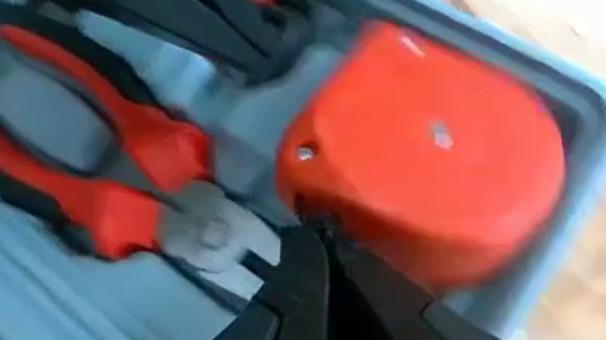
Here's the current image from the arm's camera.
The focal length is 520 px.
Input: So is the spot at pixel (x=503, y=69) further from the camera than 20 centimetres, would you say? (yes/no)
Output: no
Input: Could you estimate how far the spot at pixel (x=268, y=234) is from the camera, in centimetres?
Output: Along the camera's viewing axis, the spot at pixel (x=268, y=234) is 14 centimetres out.
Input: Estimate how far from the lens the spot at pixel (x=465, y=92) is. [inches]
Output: The spot at pixel (x=465, y=92) appears at a camera distance of 5 inches.
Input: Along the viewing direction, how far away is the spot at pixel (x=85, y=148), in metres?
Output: From where the picture was taken, the spot at pixel (x=85, y=148) is about 0.16 metres away.
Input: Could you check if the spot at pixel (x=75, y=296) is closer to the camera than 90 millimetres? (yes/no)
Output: no
